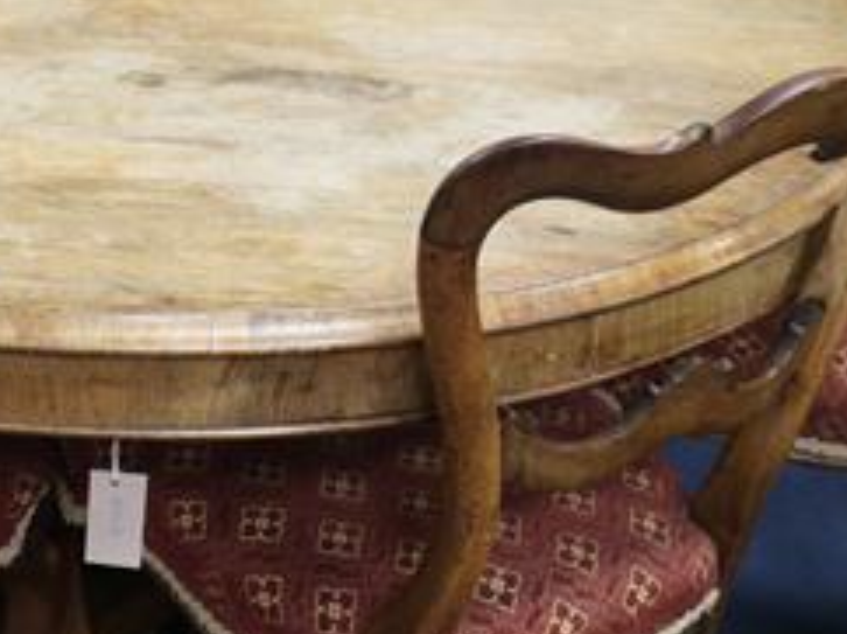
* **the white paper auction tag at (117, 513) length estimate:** 0.3 feet
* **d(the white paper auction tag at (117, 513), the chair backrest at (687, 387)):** 1.4 feet
